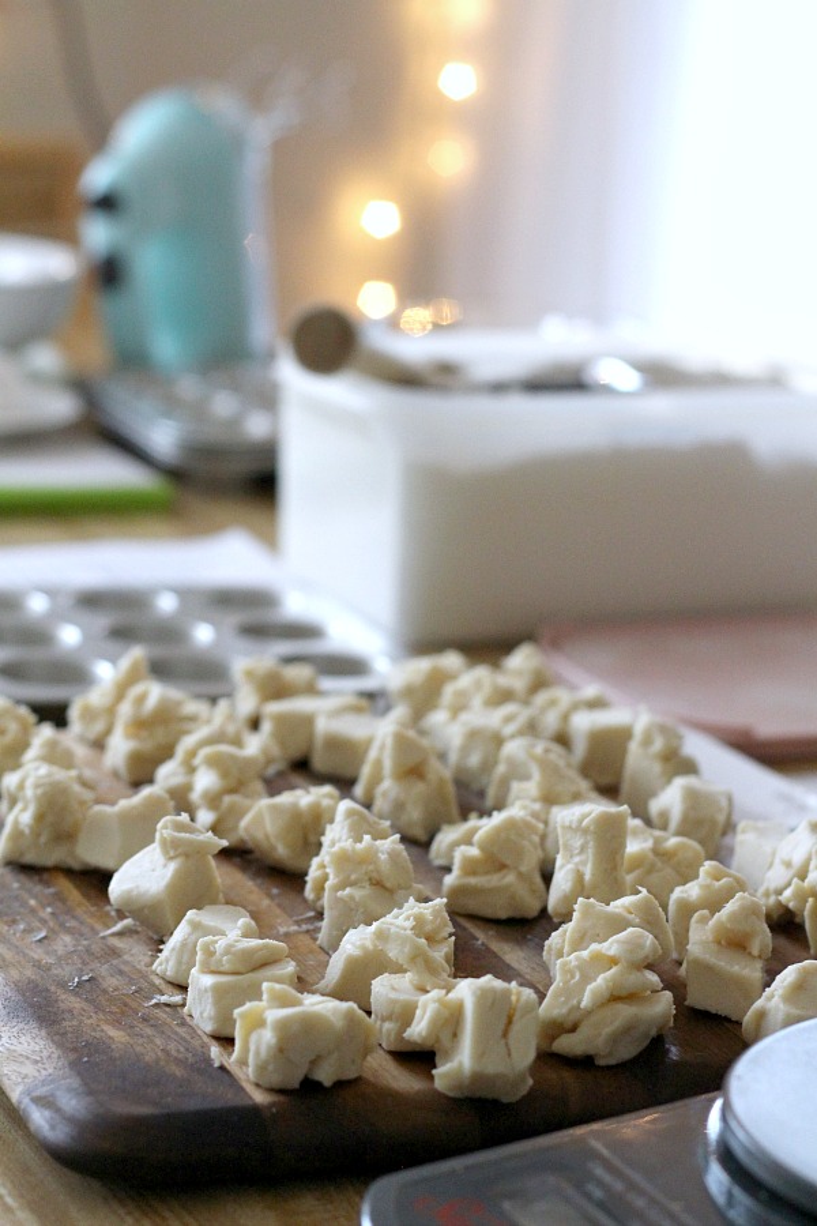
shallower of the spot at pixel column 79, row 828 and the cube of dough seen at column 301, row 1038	cube of dough seen at column 301, row 1038
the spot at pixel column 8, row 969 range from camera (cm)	68.5
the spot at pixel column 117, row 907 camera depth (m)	0.722
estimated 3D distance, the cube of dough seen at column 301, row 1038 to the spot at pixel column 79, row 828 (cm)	16.7
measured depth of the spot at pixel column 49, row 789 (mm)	757
